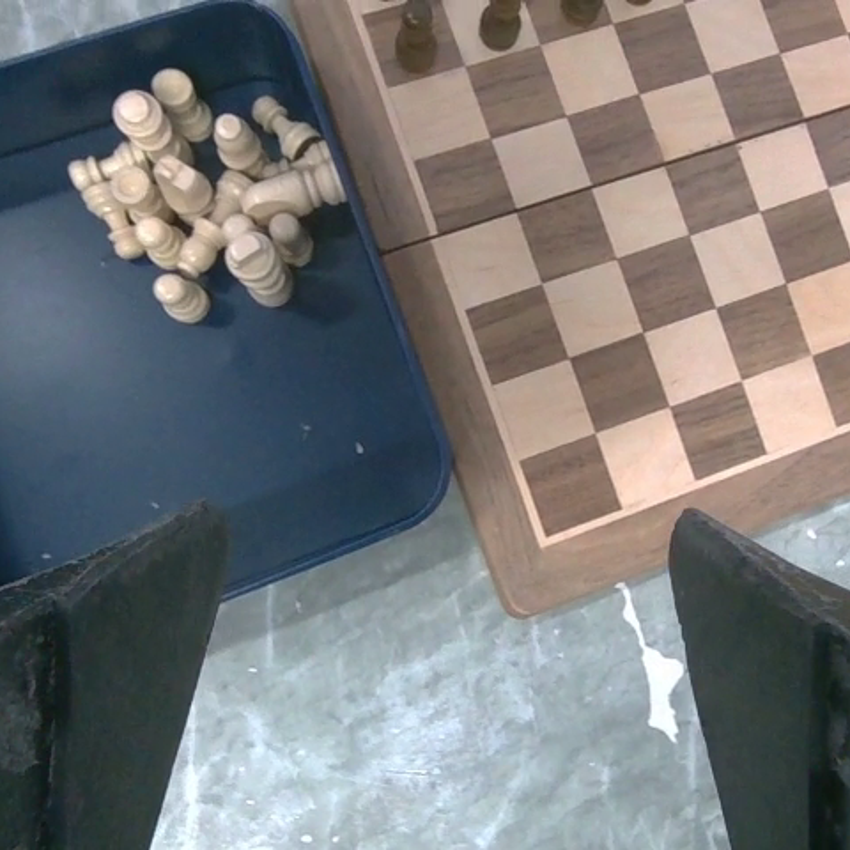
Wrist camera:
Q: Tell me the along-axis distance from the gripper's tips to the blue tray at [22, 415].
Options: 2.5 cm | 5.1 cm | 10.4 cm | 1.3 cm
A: 10.4 cm
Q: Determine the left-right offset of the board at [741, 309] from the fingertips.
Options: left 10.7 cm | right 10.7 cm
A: right 10.7 cm
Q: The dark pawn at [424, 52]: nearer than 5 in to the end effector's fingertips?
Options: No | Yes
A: No
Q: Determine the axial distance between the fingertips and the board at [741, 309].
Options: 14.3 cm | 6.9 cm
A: 14.3 cm
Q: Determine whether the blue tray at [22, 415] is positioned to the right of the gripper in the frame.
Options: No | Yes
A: No
